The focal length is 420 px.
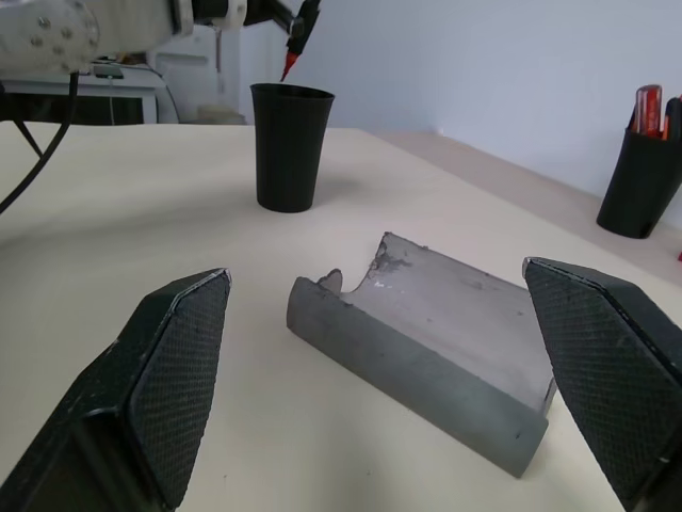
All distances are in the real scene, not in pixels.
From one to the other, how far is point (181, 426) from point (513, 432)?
17.5cm

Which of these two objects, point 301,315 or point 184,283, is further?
point 301,315

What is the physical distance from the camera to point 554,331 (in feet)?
0.285

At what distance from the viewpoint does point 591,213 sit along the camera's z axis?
1.867 ft

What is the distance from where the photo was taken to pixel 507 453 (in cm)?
19.8

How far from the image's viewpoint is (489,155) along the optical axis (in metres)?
0.791

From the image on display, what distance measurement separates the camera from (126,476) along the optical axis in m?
0.058

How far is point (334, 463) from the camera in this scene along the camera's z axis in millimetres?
192

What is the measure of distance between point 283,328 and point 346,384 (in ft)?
0.194

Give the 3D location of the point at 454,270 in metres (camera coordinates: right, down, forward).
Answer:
(0.082, 0.012, 0.297)

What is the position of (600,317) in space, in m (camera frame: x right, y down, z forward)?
(0.045, 0.011, 0.072)

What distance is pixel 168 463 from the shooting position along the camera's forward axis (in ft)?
0.214

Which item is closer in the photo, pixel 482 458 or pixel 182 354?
pixel 182 354

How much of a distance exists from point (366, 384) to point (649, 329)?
189 millimetres

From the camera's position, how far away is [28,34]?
236 mm

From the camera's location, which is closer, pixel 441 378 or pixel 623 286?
pixel 623 286

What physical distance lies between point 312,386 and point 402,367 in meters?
0.051
